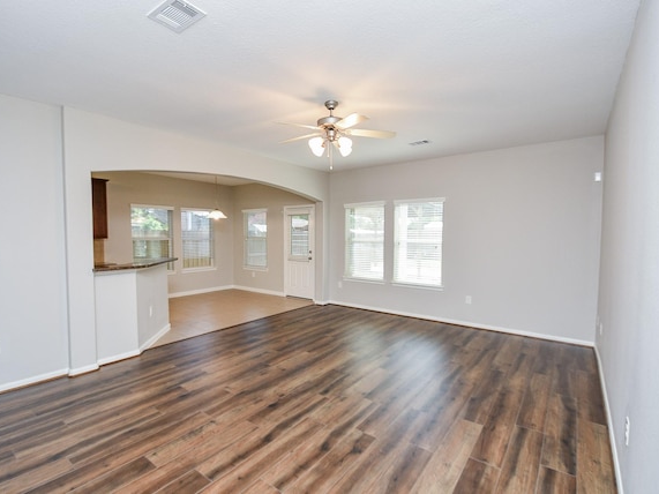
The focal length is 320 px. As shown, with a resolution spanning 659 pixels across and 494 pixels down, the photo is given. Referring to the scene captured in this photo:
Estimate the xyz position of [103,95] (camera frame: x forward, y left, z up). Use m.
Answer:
(2.96, 2.10, 1.41)

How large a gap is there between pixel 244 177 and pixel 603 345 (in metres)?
4.83

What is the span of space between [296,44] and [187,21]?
2.20 feet

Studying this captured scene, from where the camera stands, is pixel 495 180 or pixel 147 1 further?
pixel 495 180

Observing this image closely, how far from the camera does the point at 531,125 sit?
12.3 feet

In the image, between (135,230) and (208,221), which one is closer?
(135,230)

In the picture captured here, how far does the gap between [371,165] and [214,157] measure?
280cm

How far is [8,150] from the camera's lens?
300 centimetres

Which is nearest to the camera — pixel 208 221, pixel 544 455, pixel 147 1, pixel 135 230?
pixel 147 1

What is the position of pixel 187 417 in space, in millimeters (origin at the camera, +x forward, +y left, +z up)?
(2558, 1134, -1358)

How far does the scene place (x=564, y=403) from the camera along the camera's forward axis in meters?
2.84

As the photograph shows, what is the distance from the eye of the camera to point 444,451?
2.19 m

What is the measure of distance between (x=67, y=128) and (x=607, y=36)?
4.60 meters

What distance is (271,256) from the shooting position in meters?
7.95

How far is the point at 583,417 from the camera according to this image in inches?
104

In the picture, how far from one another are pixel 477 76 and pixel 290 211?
5385 mm

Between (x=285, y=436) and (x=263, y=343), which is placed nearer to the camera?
(x=285, y=436)

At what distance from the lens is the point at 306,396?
9.52 ft

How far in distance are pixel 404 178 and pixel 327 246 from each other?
2.06m

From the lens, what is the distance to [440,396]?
2.93m

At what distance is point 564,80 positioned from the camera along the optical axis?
8.80ft

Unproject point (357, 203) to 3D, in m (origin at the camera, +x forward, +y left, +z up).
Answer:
(6.28, -0.53, 0.84)

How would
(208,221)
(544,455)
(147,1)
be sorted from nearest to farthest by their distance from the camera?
(147,1) < (544,455) < (208,221)
